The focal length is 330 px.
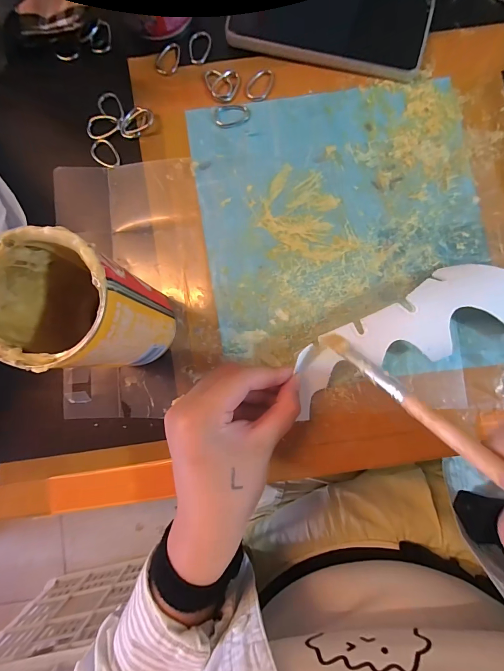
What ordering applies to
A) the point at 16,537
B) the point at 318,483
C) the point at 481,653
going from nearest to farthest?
the point at 481,653
the point at 318,483
the point at 16,537

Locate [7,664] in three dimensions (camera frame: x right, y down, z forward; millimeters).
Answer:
(-515, 692, 695)

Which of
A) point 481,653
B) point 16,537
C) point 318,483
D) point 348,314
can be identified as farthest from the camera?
point 16,537

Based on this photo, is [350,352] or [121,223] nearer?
[350,352]

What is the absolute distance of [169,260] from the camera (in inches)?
10.58

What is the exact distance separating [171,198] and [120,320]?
15.2 centimetres

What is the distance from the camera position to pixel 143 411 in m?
0.26

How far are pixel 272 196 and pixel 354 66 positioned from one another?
0.13 metres

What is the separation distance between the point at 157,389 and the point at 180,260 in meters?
0.10

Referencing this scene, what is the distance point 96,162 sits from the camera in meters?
0.28

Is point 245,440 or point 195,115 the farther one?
point 195,115

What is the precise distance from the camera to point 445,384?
257mm

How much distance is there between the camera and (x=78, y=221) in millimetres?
263

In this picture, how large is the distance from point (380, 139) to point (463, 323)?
0.538ft

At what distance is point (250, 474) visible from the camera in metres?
0.21

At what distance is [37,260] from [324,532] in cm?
33.5

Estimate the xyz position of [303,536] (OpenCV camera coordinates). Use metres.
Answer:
(0.052, 0.200, 0.329)

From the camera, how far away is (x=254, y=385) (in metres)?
0.21

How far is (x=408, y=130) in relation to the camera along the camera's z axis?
0.27 m

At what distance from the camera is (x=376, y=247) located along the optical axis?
10.39 inches

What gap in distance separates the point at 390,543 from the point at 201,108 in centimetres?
42.6

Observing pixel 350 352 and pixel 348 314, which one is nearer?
pixel 350 352

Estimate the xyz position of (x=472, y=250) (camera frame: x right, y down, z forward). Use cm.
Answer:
(17.4, -6.7, 26.1)
